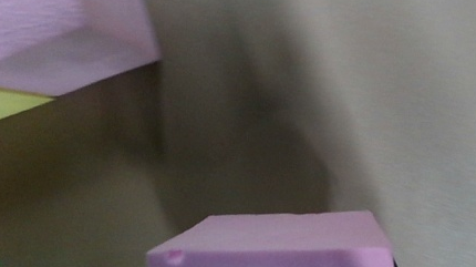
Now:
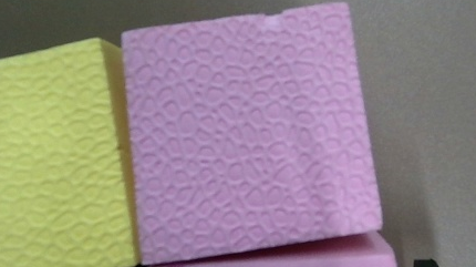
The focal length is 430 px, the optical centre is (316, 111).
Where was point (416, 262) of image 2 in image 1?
on the gripper
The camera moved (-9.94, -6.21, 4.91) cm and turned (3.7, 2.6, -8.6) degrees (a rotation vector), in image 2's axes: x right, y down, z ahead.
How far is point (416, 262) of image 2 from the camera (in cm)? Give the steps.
In image 1: it moves with the camera, so can't triangulate
Depth by eye ≈ 14.4 cm
